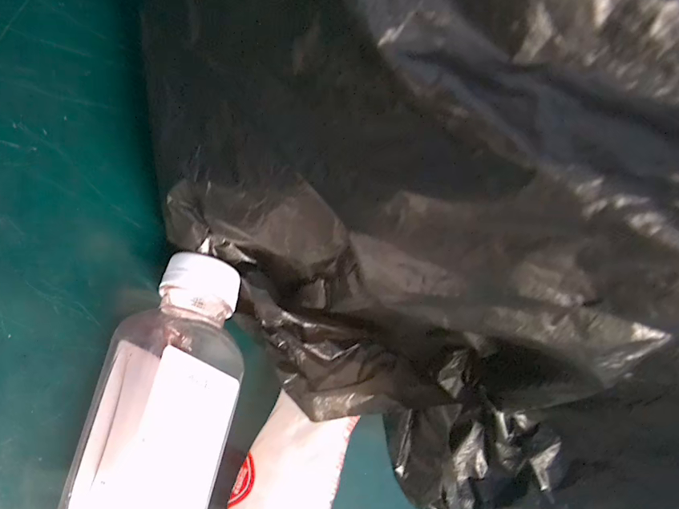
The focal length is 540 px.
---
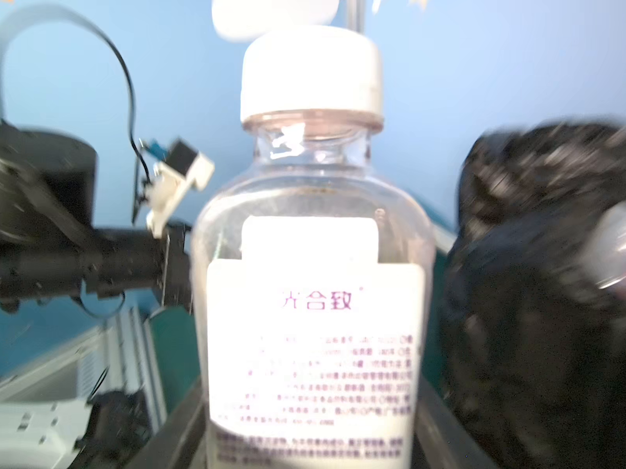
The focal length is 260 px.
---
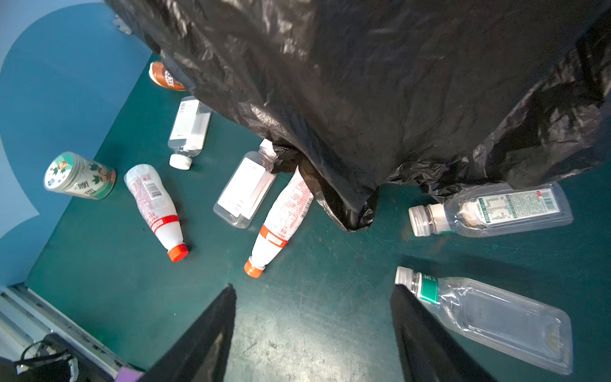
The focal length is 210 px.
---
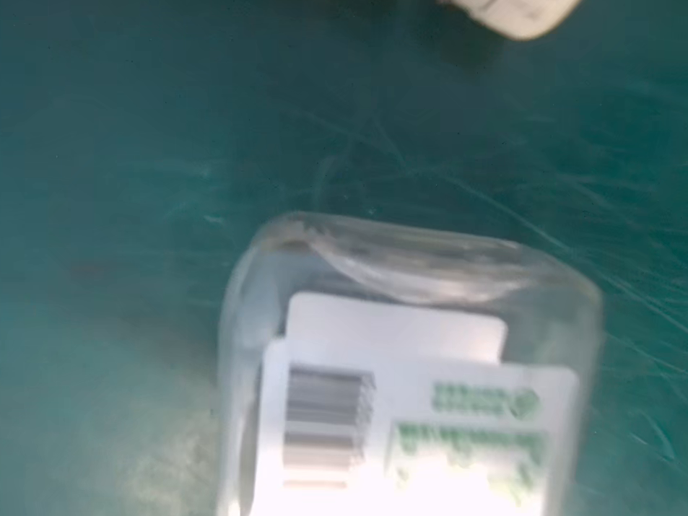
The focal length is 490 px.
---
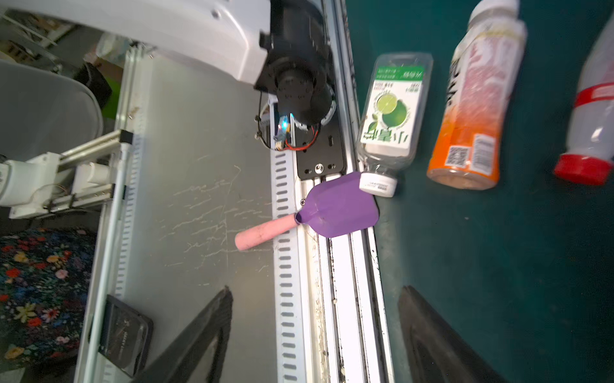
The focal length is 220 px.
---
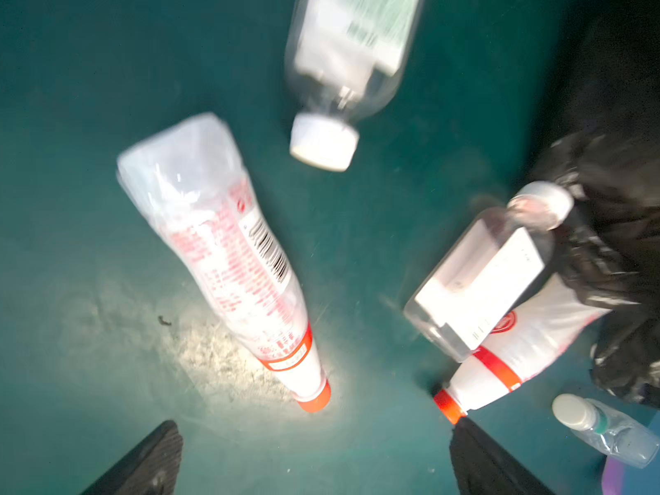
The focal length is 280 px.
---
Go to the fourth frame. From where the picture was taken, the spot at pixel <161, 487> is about 13.1 cm away.
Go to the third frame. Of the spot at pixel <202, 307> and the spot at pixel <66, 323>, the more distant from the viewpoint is the spot at pixel <66, 323>.
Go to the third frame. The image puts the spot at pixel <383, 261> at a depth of 32.6 cm.
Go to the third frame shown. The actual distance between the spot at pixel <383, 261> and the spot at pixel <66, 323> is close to 63.1 cm.
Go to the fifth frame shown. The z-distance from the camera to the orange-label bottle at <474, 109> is 20.5 cm.
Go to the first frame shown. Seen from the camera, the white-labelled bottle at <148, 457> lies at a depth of 22.3 cm.
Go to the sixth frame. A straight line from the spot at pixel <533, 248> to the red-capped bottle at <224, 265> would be 25.7 cm long.
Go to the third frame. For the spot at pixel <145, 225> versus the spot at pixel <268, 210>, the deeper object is the spot at pixel <145, 225>.
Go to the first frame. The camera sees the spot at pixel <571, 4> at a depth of 12.9 cm.
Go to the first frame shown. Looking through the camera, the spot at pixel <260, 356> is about 34.2 cm away.
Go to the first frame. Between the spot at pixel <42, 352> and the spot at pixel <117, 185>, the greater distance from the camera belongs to the spot at pixel <117, 185>.
